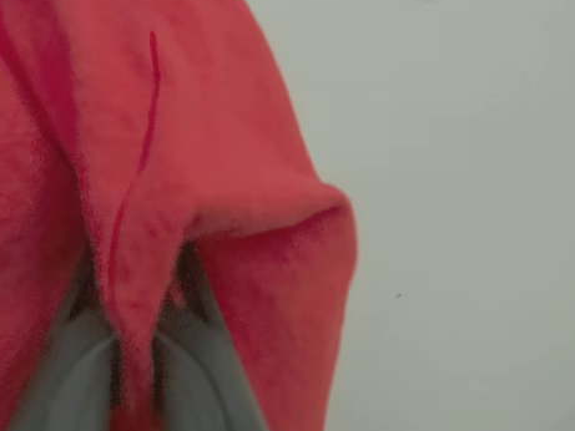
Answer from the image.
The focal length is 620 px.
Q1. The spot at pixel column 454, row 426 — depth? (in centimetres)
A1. Roughly 70.0 centimetres.

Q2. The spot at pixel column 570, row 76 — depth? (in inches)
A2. Roughly 24.0 inches.

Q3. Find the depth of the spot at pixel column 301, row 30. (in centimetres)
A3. Roughly 51.6 centimetres.

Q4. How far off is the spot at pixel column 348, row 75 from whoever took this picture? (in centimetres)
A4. Roughly 54.2 centimetres.

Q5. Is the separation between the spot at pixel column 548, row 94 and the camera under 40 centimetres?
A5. No.

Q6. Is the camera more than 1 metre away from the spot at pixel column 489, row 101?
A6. No.

